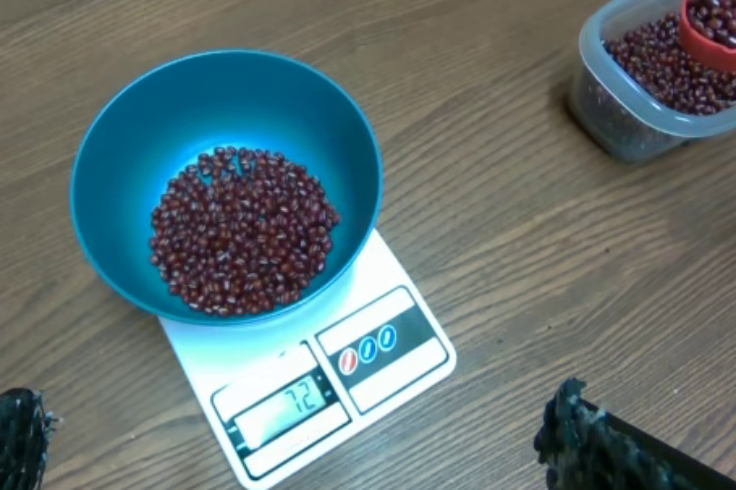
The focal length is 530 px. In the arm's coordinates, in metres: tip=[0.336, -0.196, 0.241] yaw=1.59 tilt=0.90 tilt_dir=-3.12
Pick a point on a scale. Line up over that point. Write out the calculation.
Scale: pixel (395, 346)
Going straight down, the gripper lands at: (295, 464)
Error right in the picture: about 0.061 m
Error up in the picture: about 0.068 m
Picture right, in the arm's axes = (cos(yaw), sin(yaw)) = (cos(1.59), sin(1.59)) = (-0.019, 1.000)
Picture up, in the arm's axes = (-sin(yaw), cos(yaw)) = (-1.000, -0.019)
Move = error right * picture right + error up * picture up = 0.061 * (-0.019, 1.000) + 0.068 * (-1.000, -0.019) = (-0.069, 0.060) m
New position = tip + move = (0.336, -0.196) + (-0.069, 0.060) = (0.267, -0.136) m
Length of the move = sqrt((-0.069)^2 + 0.060^2) = 0.091 m
Lined up before moving (within 0.02 m)? 0.091 >= 0.02, so no
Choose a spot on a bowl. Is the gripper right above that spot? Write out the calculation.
Bowl: pixel (114, 185)
Going straight down, the gripper lands at: (295, 464)
Error right in the picture: about -0.110 m
Error up in the picture: about 0.149 m
Picture right, in the arm's axes = (cos(yaw), sin(yaw)) = (cos(1.59), sin(1.59)) = (-0.019, 1.000)
Picture up, in the arm's axes = (-sin(yaw), cos(yaw)) = (-1.000, -0.019)
Move = error right * picture right + error up * picture up = -0.110 * (-0.019, 1.000) + 0.149 * (-1.000, -0.019) = (-0.147, -0.113) m
New position = tip + move = (0.336, -0.196) + (-0.147, -0.113) = (0.189, -0.309) m
Length of the move = sqrt((-0.147)^2 + (-0.113)^2) = 0.185 m
Lined up (within 0.02 m)? 0.185 >= 0.02, so no
